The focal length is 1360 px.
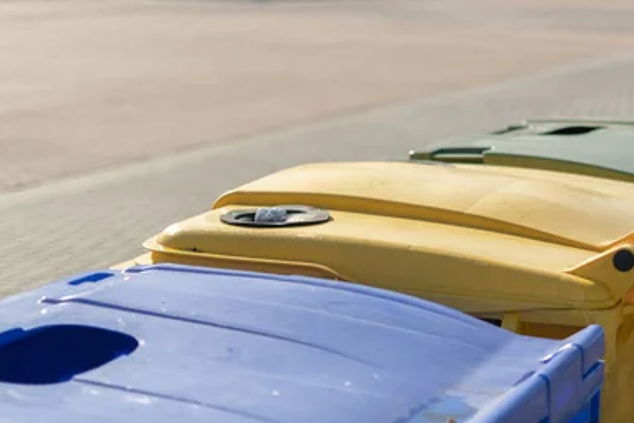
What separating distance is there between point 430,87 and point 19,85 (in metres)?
5.04

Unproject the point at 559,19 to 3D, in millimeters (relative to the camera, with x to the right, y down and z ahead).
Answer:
(5612, -4442, 31407)

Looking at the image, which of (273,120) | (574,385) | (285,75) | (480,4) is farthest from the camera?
(480,4)

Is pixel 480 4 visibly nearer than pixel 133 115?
No

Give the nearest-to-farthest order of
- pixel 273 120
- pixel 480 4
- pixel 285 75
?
pixel 273 120 → pixel 285 75 → pixel 480 4

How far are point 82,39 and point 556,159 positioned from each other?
63.5ft

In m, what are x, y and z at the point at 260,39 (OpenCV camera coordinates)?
(-0.97, -2.97, 23.64)

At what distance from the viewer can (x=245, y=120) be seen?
14.0 m

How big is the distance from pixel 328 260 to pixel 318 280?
232 millimetres

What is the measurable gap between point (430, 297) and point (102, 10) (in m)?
27.6

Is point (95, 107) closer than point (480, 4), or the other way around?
point (95, 107)

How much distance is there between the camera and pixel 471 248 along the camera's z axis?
9.27 ft

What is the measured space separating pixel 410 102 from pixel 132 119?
337cm

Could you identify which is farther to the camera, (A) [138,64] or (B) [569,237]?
(A) [138,64]

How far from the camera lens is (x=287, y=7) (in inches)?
1294

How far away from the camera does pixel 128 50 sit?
68.7 ft

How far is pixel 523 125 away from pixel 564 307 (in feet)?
8.23

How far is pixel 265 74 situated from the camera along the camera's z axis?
18.3 m

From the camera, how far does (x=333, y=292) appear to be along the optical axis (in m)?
2.54

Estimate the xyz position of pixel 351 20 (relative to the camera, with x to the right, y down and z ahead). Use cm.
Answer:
(74, -404, 2903)

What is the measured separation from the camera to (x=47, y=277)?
7.41m

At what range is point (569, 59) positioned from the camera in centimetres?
2159

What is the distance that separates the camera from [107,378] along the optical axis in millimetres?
2015
